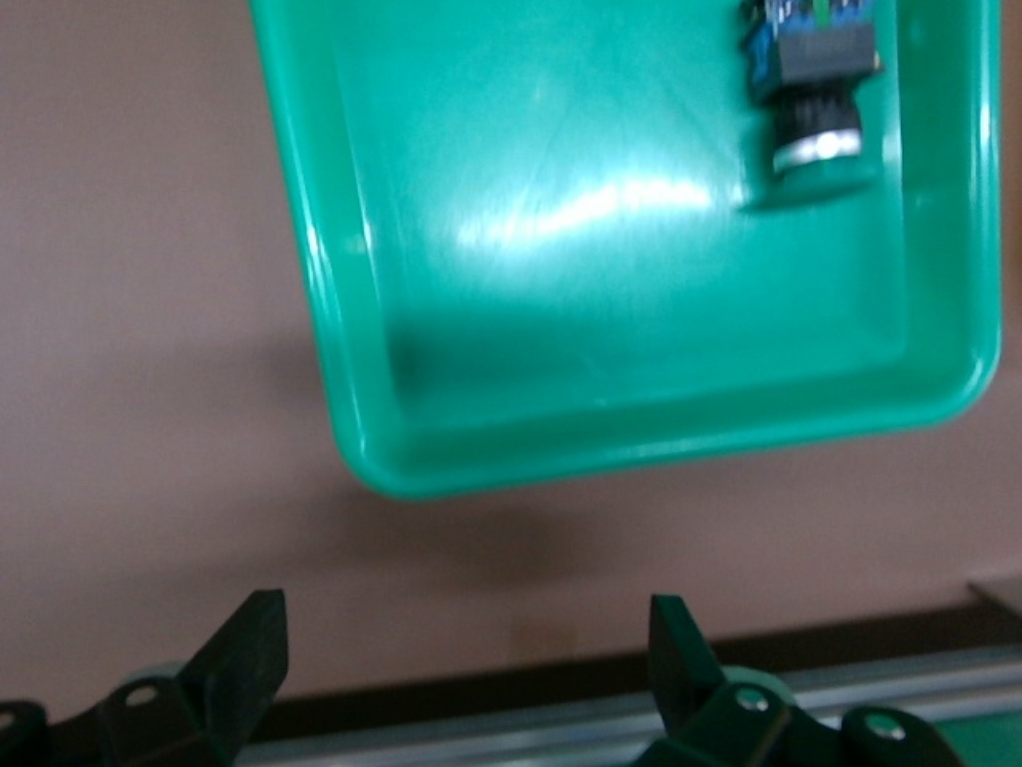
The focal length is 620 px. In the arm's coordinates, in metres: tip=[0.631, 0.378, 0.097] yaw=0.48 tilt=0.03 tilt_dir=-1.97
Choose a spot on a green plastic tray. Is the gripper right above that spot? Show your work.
Green plastic tray: at (566, 280)
Going straight down, the gripper lands at: (492, 493)
Gap right in the image ≈ 0.032 m
Gap up in the image ≈ 0.089 m
Image right, in the arm's axes = (cos(yaw), sin(yaw)) = (cos(0.48), sin(0.48)) = (0.887, 0.462)
Image up, in the arm's axes = (-sin(yaw), cos(yaw)) = (-0.462, 0.887)
Move = gap right · image right + gap up · image up = 0.032 · (0.887, 0.462) + 0.089 · (-0.462, 0.887) = (-0.013, 0.094) m
Target = tip + move = (0.631, 0.378) + (-0.013, 0.094) = (0.618, 0.472) m
Length of the move = √((-0.013)² + 0.094²) = 0.095 m
Lined up (within 0.02 m)? 0.095 ≥ 0.02, so no
